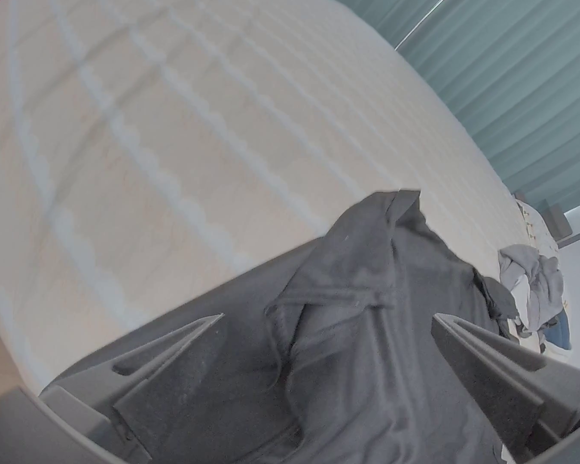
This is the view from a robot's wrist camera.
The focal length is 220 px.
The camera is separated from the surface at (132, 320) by 12.1 cm.
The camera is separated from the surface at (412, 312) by 21.1 cm.
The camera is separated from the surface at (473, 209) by 42.6 cm.
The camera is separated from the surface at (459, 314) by 25.0 cm.
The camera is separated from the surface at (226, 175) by 18.5 cm.
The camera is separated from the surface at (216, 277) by 15.4 cm.
